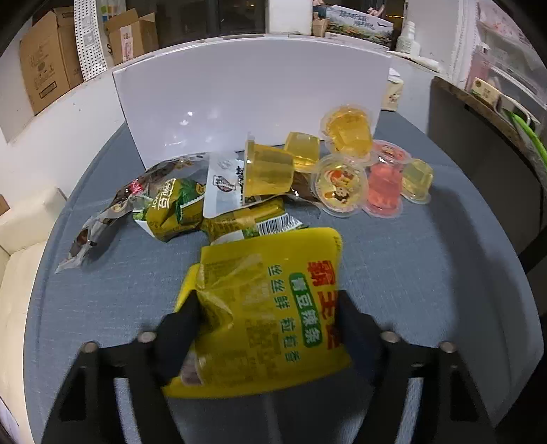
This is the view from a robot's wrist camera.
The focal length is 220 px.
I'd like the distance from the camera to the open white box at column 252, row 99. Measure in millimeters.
Approximately 181 millimeters.
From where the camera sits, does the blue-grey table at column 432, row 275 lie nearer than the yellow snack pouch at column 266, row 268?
No.
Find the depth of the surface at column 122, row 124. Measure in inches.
Approximately 13.2 inches.
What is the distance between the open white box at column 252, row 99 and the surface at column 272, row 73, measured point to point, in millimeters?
Approximately 32 millimeters.
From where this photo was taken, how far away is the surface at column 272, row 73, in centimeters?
Approximately 16.4 centimeters.
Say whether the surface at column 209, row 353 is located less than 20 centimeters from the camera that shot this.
Yes.
